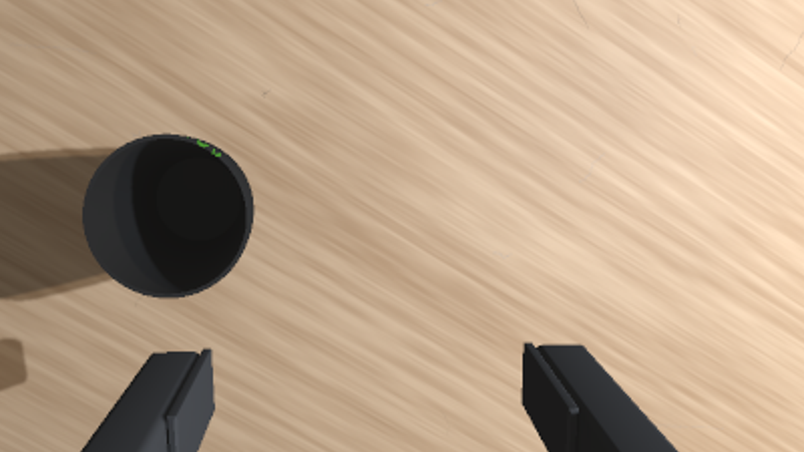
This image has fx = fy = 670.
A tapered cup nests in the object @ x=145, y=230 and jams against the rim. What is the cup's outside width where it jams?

About 0.051 meters

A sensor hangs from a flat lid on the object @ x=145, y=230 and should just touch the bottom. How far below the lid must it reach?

About 0.070 meters

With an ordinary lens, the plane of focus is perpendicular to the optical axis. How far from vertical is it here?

About 79°

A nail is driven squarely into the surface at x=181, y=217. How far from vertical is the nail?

About 0°

